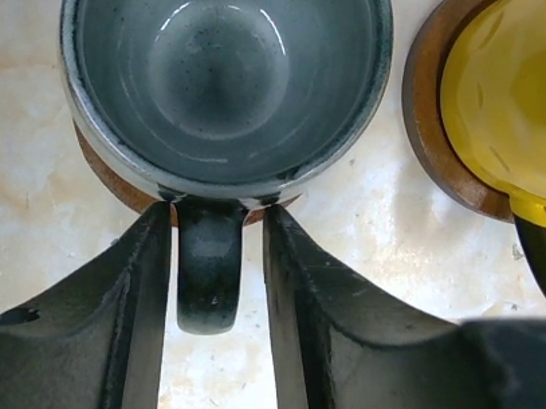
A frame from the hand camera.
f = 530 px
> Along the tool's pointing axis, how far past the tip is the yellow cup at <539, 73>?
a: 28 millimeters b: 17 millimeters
a
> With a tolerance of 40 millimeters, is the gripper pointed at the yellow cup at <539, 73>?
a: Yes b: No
b
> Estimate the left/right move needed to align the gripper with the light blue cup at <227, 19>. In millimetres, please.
right by 2 millimeters
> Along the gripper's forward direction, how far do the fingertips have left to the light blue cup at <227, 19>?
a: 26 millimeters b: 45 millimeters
b
